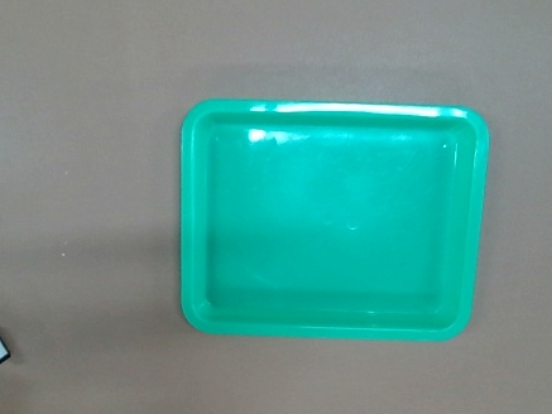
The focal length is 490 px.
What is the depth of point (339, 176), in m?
0.560
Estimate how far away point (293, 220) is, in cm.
57.0
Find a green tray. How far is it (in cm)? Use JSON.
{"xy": [331, 215], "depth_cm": 56.8}
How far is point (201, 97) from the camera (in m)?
0.549
